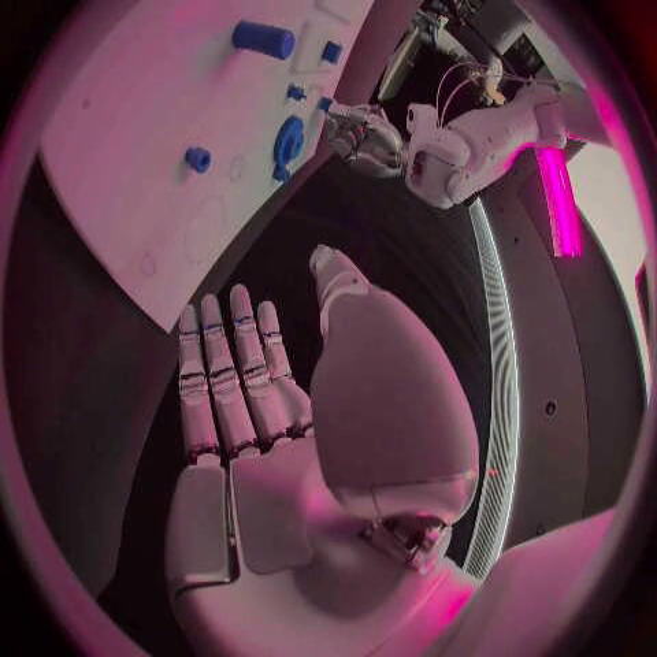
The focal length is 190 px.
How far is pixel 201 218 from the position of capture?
143 millimetres

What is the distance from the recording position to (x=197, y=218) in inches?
5.40

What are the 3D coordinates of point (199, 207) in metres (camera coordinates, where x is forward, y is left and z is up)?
(0.131, 0.113, 0.088)

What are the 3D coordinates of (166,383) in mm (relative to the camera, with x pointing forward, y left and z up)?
(206, 230, -66)

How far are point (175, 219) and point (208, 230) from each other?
0.055 m

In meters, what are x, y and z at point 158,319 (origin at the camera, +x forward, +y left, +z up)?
(0.140, 0.165, 0.007)

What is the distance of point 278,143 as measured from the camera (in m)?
0.184

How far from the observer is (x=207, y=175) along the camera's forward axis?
0.390 ft

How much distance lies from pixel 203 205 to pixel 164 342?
5.58 inches

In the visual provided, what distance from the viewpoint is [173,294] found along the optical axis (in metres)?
0.151

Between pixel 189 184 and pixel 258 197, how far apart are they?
138mm

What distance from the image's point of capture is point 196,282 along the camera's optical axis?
18.7cm

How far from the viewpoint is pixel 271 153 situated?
0.637 feet

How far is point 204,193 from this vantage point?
128mm

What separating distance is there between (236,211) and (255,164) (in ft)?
0.171

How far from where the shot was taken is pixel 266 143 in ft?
0.554
